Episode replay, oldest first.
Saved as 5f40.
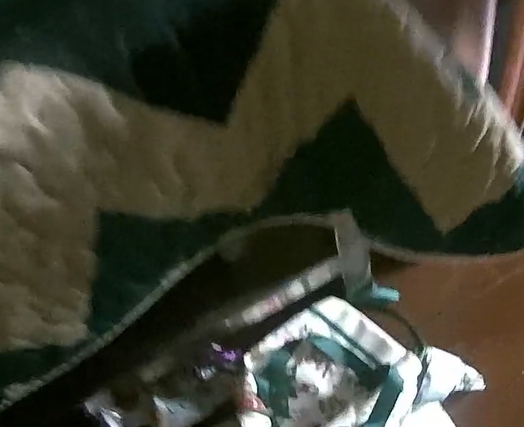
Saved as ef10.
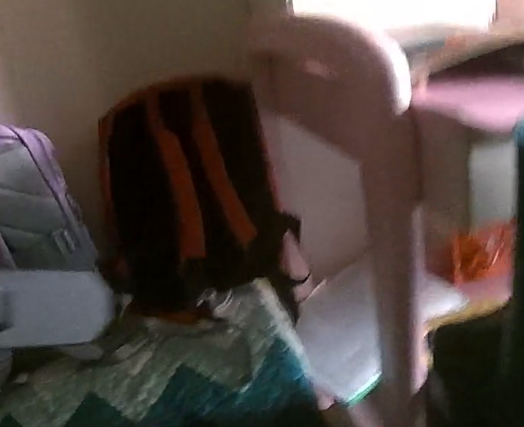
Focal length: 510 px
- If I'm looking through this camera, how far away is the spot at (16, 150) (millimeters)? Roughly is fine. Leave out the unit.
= 629
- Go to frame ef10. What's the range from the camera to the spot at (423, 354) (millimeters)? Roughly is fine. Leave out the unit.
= 493
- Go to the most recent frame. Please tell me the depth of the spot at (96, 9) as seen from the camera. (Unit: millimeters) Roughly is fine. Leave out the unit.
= 753
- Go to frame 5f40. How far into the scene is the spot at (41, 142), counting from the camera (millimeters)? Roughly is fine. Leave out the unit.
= 204
